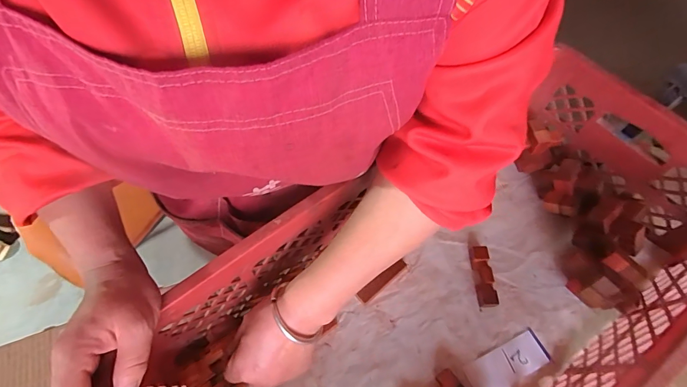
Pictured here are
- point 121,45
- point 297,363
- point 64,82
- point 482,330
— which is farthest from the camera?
point 482,330

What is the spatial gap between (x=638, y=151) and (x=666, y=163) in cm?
3.4

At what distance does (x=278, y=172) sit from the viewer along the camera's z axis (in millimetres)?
248

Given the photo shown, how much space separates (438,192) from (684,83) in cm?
39.5

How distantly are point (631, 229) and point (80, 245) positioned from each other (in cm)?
62.5

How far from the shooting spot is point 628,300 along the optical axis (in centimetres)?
44.3

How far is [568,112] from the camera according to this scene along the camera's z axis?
0.526 metres

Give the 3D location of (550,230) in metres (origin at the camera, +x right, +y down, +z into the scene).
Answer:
(0.303, 0.054, 0.538)

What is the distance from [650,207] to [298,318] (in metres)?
0.503

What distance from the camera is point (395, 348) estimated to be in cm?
47.5

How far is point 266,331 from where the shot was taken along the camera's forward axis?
360 millimetres

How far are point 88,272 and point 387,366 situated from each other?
0.348 metres

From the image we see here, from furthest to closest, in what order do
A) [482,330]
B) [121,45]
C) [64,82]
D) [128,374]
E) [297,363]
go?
[482,330]
[297,363]
[128,374]
[64,82]
[121,45]

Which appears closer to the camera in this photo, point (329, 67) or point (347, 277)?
point (329, 67)

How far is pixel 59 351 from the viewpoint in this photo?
0.282m

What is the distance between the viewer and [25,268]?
4.519ft

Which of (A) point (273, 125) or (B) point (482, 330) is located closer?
(A) point (273, 125)

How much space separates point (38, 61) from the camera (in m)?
0.192

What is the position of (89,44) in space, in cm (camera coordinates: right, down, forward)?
(-11.9, -7.0, 17.2)

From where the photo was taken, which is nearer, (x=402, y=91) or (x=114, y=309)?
(x=402, y=91)

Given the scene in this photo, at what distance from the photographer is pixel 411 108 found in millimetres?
241

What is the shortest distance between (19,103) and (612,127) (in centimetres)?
61.9

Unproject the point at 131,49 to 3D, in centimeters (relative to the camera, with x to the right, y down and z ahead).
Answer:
(-10.3, -7.0, 17.9)
